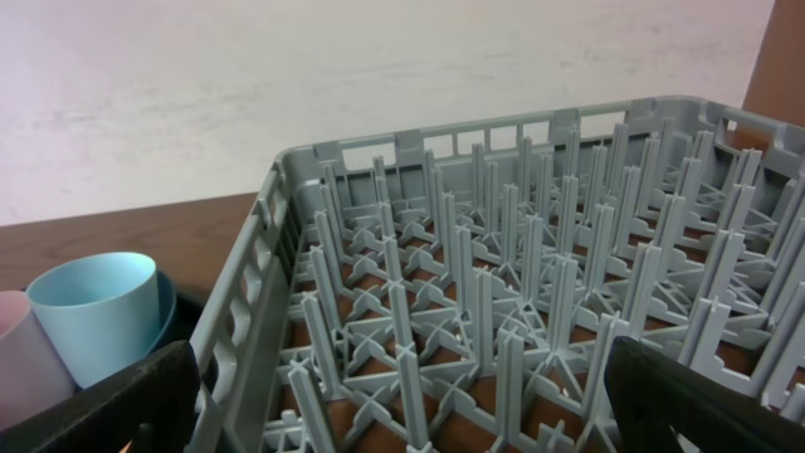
What distance lies between the large grey plastic dishwasher rack @ (x=443, y=274) and the tips of the gripper? A rough figure will do. Write numbers in words. Answer: eleven inches
you're the gripper. is the light blue cup @ (x=84, y=306) less than 4 inches from your fingertips? Answer: no
